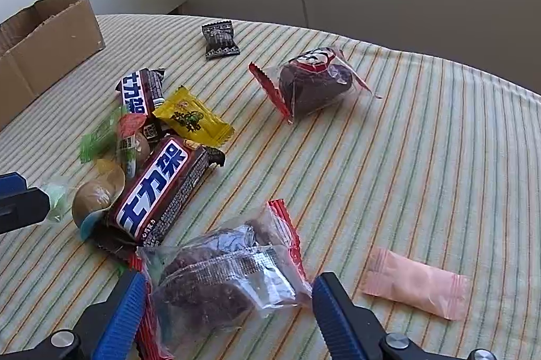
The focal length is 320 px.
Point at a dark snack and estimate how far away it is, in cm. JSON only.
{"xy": [146, 210], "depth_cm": 15.0}
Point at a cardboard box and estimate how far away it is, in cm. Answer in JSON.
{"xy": [13, 63], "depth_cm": 22.6}
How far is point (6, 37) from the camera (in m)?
0.326
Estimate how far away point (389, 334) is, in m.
0.073
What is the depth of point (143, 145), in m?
0.167
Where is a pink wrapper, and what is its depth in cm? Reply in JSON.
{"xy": [396, 278], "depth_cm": 12.4}
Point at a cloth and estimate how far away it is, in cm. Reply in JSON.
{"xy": [463, 172], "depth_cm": 15.2}
